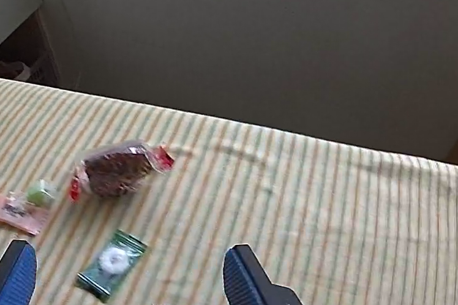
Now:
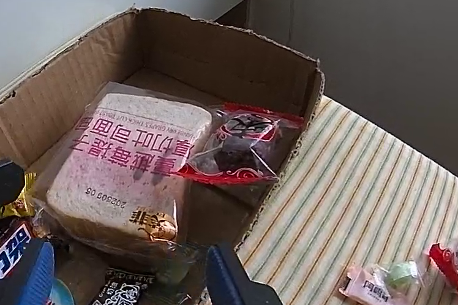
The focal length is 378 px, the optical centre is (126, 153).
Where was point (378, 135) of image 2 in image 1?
[45, 95]
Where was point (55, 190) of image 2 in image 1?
out of view
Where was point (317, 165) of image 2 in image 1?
out of view
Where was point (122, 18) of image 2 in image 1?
out of view
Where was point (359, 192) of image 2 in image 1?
[16, 143]
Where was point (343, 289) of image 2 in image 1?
out of view
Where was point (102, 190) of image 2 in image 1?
out of view
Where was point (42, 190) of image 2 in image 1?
out of view
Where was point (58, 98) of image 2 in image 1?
out of view
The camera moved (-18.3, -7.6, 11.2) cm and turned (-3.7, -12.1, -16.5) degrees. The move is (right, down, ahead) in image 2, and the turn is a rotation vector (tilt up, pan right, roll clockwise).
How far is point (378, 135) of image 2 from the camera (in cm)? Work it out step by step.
Match in image 1: (45, 95)
Lens distortion: too large to triangulate
Depth ≈ 25.6 cm
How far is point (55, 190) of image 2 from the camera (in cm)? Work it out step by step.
Match in image 1: out of view, so can't triangulate
Depth ≈ 21.6 cm
